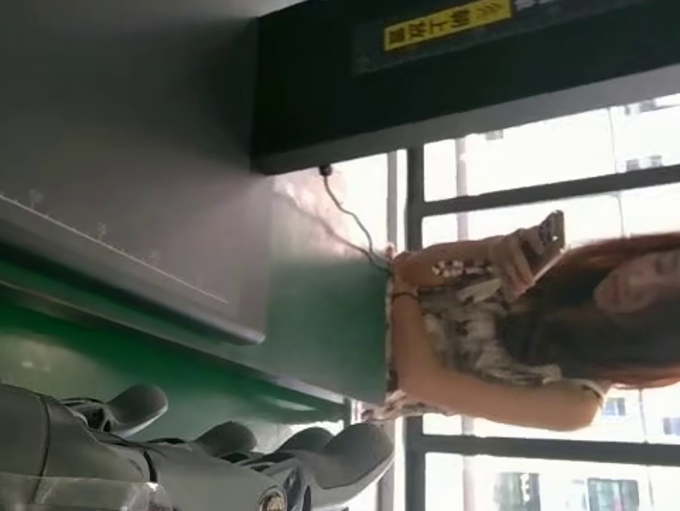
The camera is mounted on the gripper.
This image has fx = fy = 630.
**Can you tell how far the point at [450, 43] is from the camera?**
472 mm

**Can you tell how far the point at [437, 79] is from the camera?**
469 mm

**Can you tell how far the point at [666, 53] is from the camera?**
434 mm

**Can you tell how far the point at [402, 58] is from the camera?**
480 mm

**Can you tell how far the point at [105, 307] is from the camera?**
370 mm

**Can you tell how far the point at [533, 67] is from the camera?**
454 mm

